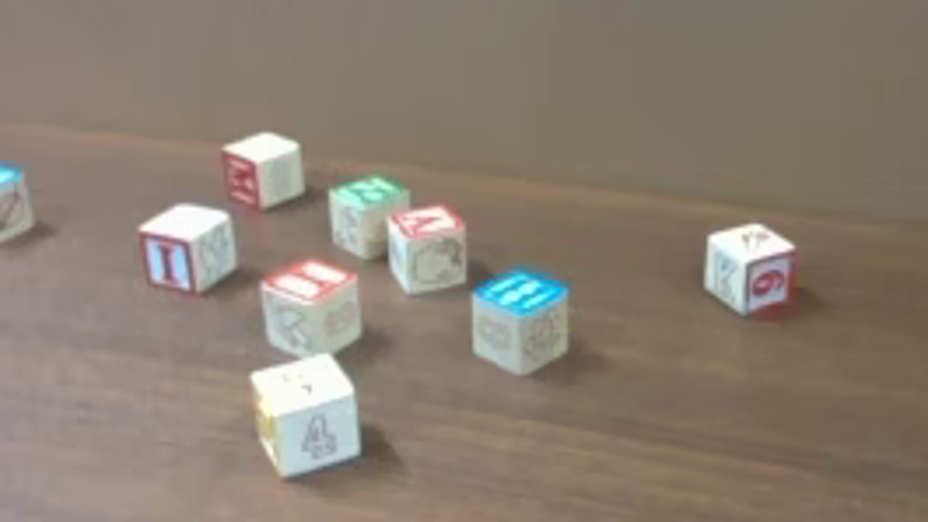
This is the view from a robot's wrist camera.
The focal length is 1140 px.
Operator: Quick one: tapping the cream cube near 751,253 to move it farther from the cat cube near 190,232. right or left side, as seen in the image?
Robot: Left.
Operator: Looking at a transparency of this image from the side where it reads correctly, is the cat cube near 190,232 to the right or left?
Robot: Left.
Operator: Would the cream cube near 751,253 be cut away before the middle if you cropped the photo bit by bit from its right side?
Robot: Yes.
